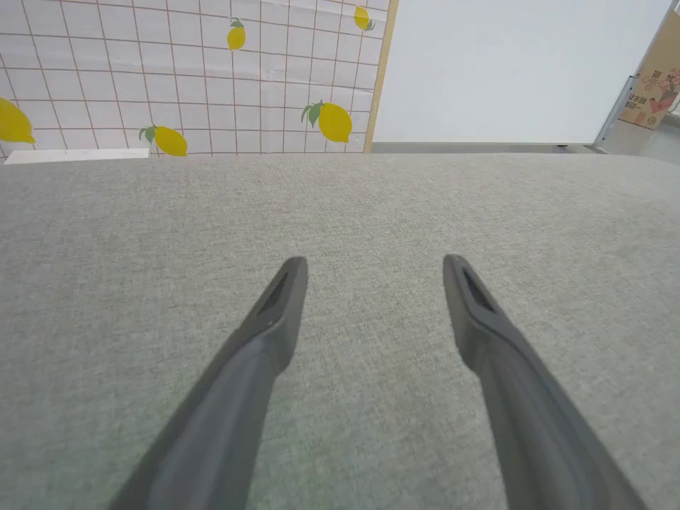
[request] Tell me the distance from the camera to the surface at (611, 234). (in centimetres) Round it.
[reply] 22 cm
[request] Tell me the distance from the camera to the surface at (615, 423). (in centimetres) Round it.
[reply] 12 cm
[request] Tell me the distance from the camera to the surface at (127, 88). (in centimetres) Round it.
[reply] 60 cm
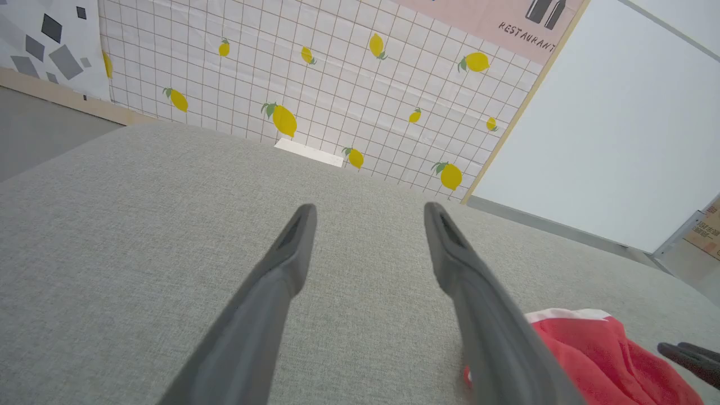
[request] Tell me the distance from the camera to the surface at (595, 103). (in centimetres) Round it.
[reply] 94 cm
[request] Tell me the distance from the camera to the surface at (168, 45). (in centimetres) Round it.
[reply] 78 cm
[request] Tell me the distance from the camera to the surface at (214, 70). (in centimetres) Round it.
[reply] 81 cm
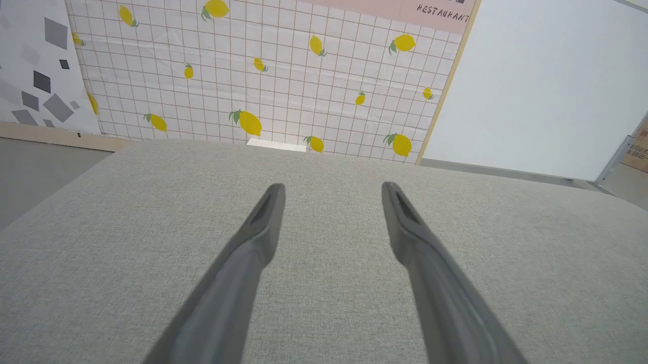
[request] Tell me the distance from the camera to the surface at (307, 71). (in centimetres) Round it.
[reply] 83 cm
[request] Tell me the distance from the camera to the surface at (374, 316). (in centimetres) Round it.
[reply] 20 cm
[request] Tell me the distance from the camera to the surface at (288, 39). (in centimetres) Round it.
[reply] 77 cm
